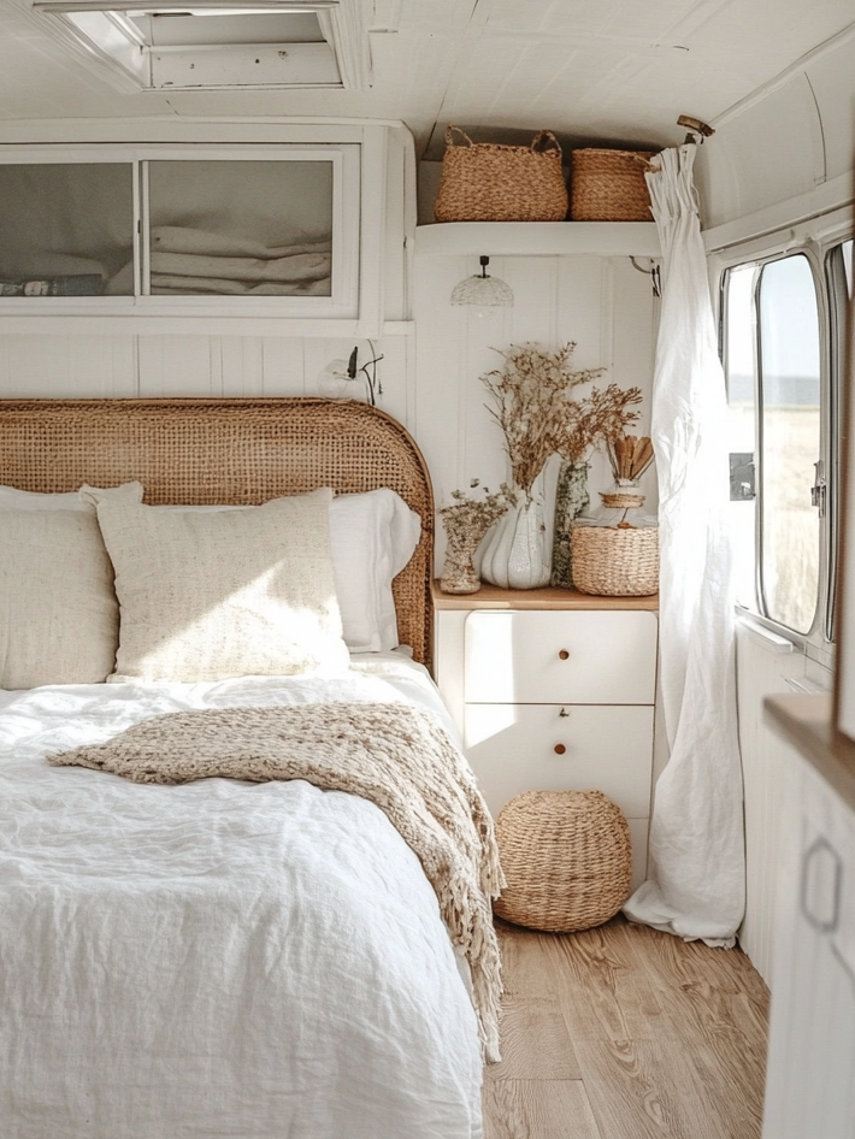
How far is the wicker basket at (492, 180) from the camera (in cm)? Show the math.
Edges: (434, 201), (568, 201)
Physical size ~ 35.1 cm
Apparent size = 568 - 434 = 134 px
Focal length ~ 1420 px
Depth = focal length * physical size / apparent size = 1420 * 35.1 / 134 = 372.0 cm
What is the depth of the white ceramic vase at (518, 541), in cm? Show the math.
Edges: (523, 493), (523, 589)
Physical size ~ 26.6 cm
Apparent size = 589 - 493 = 96 px
Depth = focal length * physical size / apparent size = 1420 * 26.6 / 96 = 393.5 cm
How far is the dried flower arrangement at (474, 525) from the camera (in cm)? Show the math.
Edges: (503, 484), (455, 593)
Physical size ~ 33.1 cm
Apparent size = sqrt((503 - 455)**2 + (593 - 484)**2) = 119 px
Depth = focal length * physical size / apparent size = 1420 * 33.1 / 119 = 395.0 cm
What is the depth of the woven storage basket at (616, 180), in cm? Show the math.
Edges: (570, 198), (650, 198)
Physical size ~ 21.0 cm
Apparent size = 650 - 570 = 80 px
Depth = focal length * physical size / apparent size = 1420 * 21.0 / 80 = 372.8 cm
